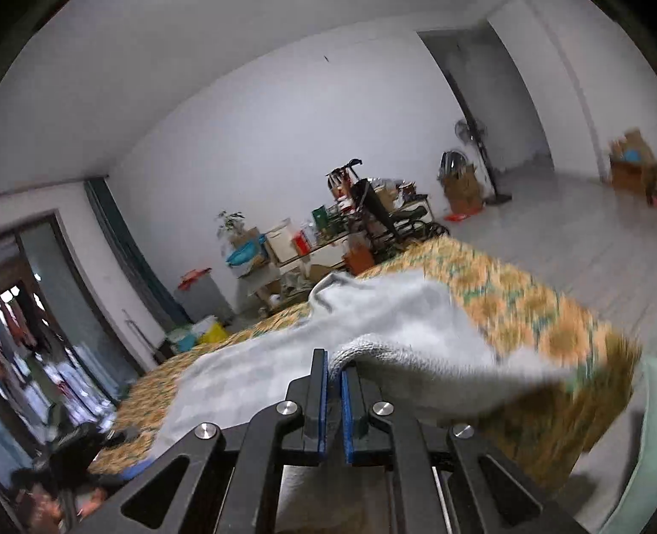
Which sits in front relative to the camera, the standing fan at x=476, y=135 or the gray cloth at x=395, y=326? The gray cloth
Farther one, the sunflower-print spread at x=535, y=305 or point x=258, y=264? Point x=258, y=264
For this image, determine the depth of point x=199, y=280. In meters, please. 2.798m
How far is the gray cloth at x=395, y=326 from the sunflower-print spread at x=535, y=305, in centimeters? 25.4cm
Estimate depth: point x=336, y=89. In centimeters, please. 237.1cm
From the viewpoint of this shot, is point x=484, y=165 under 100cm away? No
